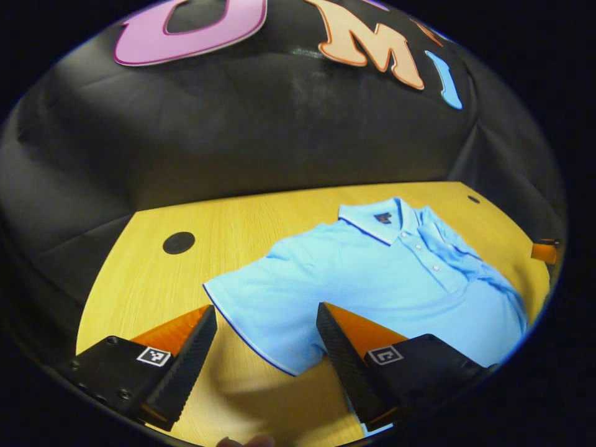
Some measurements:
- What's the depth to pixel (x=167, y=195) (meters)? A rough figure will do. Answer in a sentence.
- Pixel (x=167, y=195) has a depth from the camera of 0.32m.
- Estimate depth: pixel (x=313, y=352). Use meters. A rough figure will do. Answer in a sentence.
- Seen from the camera, pixel (x=313, y=352) lies at a depth of 0.14m.
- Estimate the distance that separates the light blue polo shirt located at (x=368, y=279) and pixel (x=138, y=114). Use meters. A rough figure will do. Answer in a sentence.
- distance from the light blue polo shirt located at (x=368, y=279) to pixel (x=138, y=114) is roughly 0.43m
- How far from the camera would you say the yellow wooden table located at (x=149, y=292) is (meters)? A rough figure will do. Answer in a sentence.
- From the lens, the yellow wooden table located at (x=149, y=292) is about 0.17m away.
